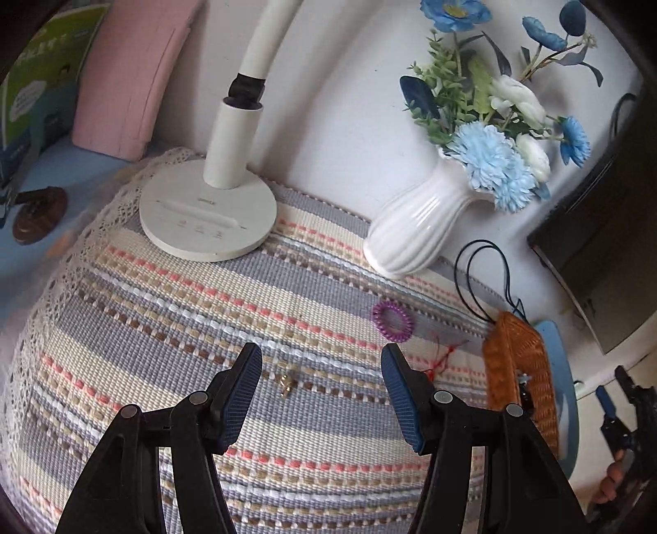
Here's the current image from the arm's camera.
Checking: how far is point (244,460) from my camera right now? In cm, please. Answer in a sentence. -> Relative to the camera, point (244,460) sits at a depth of 14.4 cm.
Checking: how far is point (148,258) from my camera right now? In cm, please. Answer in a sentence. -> Relative to the camera, point (148,258) sits at a depth of 19.6 cm.
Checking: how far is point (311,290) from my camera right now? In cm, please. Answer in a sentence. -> Relative to the camera, point (311,290) sits at a depth of 25.9 cm.
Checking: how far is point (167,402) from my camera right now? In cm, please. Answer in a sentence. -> Relative to the camera, point (167,402) sits at a depth of 14.4 cm.
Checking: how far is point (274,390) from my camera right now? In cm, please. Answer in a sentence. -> Relative to the camera, point (274,390) sits at a depth of 18.8 cm.
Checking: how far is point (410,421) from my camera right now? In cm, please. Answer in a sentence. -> Relative to the camera, point (410,421) sits at a depth of 7.1 cm.
